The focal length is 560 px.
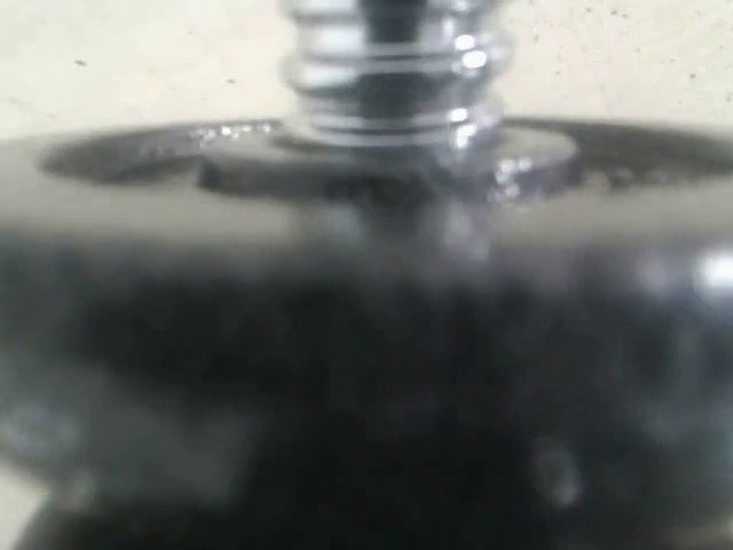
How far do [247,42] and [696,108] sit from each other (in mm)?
137

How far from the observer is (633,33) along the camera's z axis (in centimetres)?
16.9

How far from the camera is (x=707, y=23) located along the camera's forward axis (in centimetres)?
16.8

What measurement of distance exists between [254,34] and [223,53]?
1.1 cm

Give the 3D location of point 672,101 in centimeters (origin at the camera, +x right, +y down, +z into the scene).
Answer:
(9.2, -4.4, 17.0)

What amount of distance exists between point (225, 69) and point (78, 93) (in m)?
0.05

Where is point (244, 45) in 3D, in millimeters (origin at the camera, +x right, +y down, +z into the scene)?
(-37, -63, 175)

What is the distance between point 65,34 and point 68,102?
0.02 meters

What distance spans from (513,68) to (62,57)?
140 mm

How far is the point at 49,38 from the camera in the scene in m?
0.18

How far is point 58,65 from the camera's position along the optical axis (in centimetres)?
17.9

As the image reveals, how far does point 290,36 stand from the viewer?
173 mm

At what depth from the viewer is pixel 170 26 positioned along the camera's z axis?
17.6 cm

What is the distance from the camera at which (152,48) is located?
17.6 cm

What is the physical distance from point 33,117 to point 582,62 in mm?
172

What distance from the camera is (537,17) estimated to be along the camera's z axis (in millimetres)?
170

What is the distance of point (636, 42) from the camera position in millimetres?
169

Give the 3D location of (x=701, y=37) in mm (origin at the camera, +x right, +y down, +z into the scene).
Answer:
(100, -63, 168)
